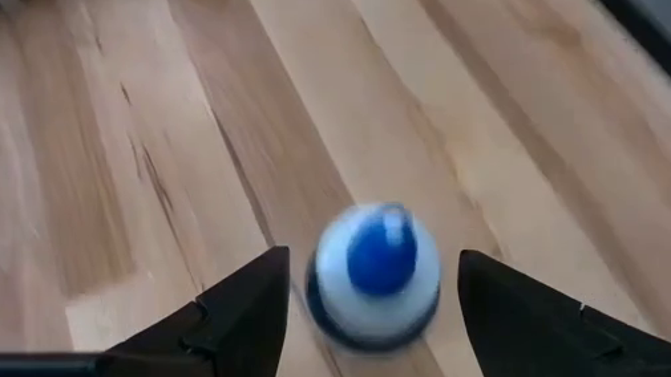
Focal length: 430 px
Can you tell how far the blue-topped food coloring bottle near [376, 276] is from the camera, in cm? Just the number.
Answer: 8.0
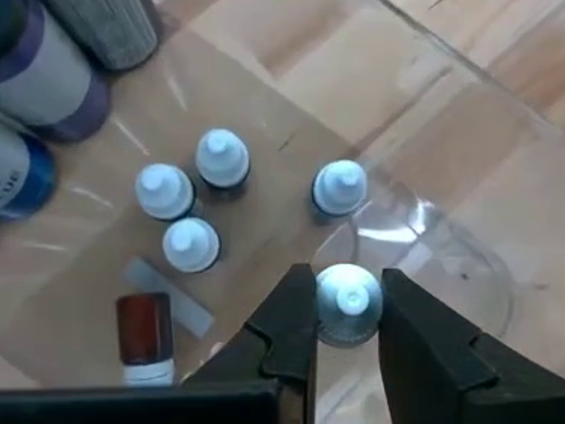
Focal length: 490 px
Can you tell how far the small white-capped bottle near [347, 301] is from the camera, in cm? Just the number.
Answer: 9.8
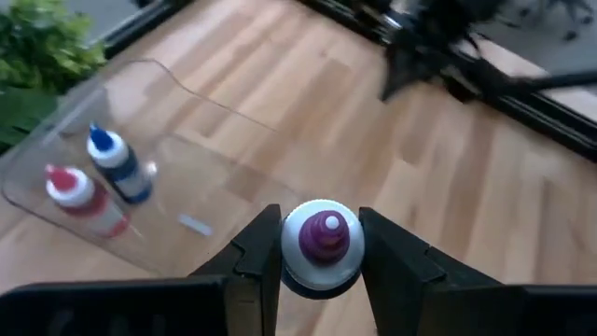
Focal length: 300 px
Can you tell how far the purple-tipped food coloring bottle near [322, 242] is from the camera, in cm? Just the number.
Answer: 8.3
